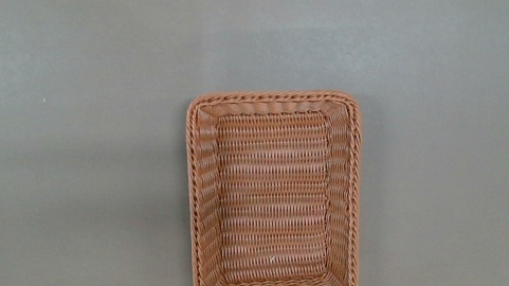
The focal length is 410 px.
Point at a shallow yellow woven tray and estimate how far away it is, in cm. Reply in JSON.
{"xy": [273, 157], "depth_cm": 63.5}
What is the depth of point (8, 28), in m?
0.604
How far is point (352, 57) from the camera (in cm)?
61.8
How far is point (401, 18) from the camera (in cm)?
61.0
